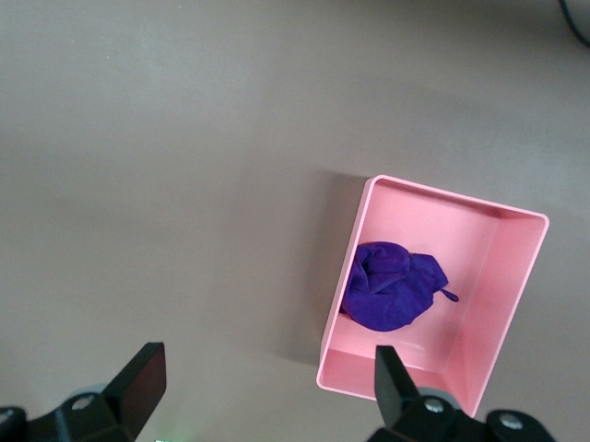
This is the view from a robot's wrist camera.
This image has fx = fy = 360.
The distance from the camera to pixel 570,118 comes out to 0.531 metres.
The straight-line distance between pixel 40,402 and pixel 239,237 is 0.504 metres.
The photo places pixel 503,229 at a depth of 0.549 metres.
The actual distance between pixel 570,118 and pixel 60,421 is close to 0.678 metres.
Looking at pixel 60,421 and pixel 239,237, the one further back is pixel 239,237.
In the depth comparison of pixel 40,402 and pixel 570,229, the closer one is pixel 570,229.
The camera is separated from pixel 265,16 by 0.521 metres.
